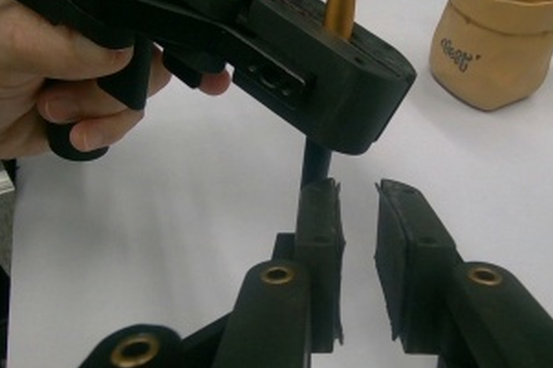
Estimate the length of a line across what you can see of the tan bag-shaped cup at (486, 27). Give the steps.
True span ≈ 7.4 cm
Endpoints: (444, 11), (551, 53)
Span in pixels = √((551 − 444)² + (53 − 11)²) = 115 px
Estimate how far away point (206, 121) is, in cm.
27.8
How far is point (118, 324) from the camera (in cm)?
18.4
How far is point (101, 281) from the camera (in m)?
0.199
